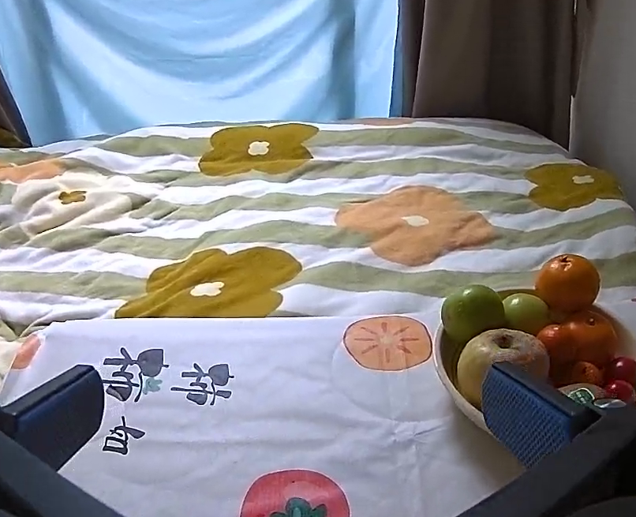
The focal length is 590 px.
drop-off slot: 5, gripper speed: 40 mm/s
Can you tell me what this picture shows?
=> A gripper's two jaws reach toward a bowl of fruit on a white printed cloth, with a striped, flowered quilt spread out behind it.
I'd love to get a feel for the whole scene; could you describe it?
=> A bed-like surface is covered with a green and white striped quilt decorated with big flowers, and in front of it lies a white cloth printed with fruit and dark characters. A bowl of mixed fruit sits on the right, partly behind one of the two dark gripper jaws. In the background, a light blue cloth hangs beside a dark curtain.
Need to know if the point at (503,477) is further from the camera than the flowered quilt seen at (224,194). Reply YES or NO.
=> NO
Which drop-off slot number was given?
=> The drop-off slot is 5.
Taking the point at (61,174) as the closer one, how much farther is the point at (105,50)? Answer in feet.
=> roughly 1.2ft
